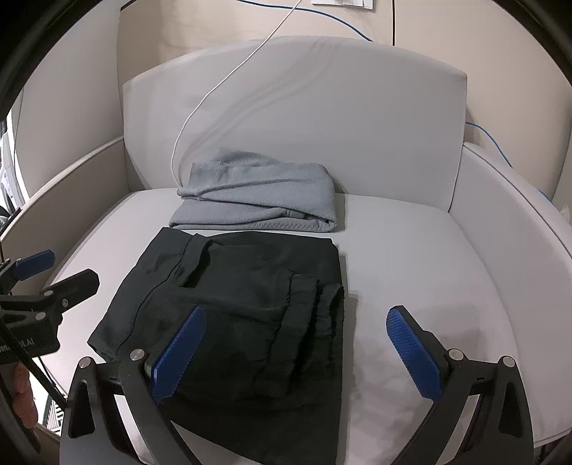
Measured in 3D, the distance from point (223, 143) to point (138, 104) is 36 centimetres.
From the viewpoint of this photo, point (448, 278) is 33 centimetres away.
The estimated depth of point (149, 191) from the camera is 58 centimetres.
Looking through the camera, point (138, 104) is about 47 centimetres away.
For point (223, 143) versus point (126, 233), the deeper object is point (223, 143).
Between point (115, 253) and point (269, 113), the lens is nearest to point (115, 253).
